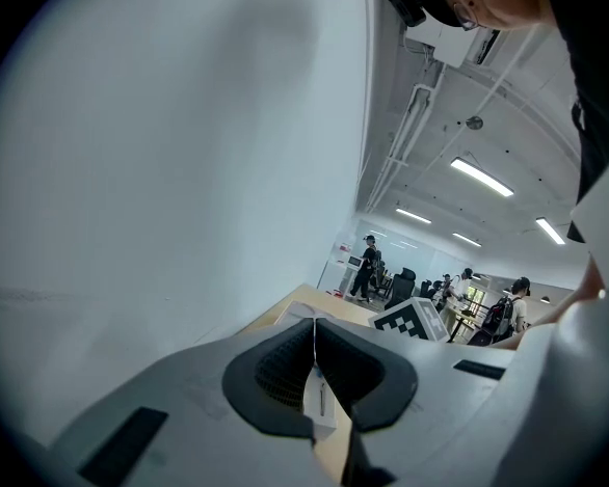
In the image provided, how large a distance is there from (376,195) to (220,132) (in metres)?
4.407

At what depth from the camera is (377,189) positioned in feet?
10.933

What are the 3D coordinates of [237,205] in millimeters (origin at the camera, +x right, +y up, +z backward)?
(-120, 68, -265)

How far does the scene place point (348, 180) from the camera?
4.559 feet

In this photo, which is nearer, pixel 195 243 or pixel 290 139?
pixel 195 243

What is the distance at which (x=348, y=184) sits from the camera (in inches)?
58.77

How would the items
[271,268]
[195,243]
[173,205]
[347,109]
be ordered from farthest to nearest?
[347,109], [271,268], [195,243], [173,205]

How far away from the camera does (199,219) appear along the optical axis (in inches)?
7.91

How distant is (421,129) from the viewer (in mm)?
1311

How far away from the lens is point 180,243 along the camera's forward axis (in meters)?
0.184

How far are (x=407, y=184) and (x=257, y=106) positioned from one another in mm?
4994

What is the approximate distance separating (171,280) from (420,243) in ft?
18.073

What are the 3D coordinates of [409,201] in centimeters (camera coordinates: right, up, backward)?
(330.8, 131.4, -428.3)

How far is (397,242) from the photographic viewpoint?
14.460 feet

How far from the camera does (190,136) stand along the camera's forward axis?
140 mm

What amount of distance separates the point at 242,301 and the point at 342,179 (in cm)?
105.1

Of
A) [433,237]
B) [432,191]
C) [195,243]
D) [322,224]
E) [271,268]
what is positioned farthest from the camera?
[433,237]

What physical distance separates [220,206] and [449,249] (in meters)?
6.041

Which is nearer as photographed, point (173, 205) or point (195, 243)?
point (173, 205)

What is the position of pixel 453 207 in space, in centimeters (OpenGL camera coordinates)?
(447.2, 110.0, -356.1)

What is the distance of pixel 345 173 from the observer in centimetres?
113.5

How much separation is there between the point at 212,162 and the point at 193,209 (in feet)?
0.225
